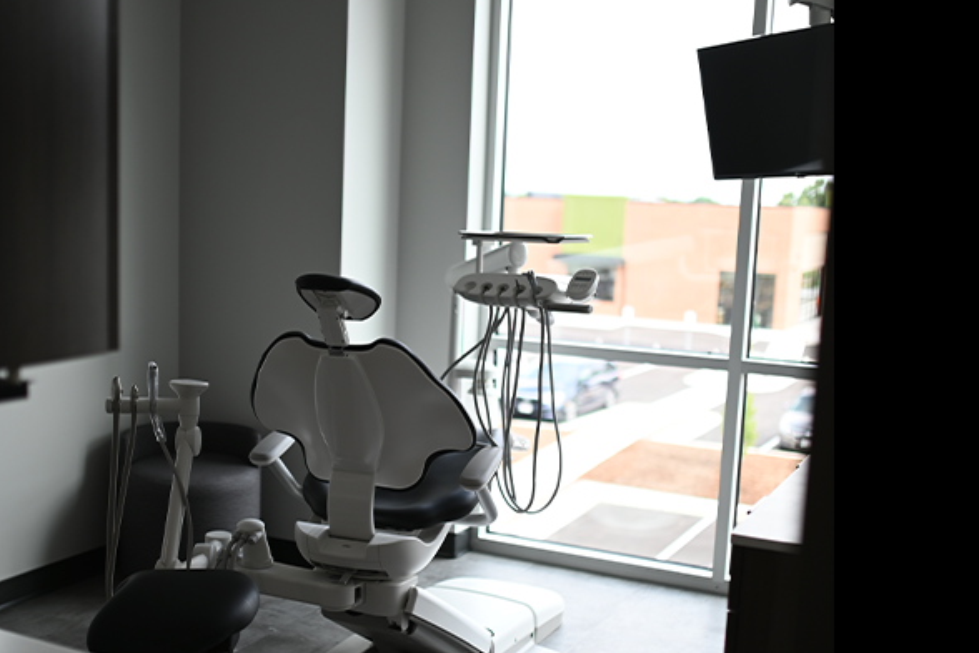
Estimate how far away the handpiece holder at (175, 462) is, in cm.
212.5
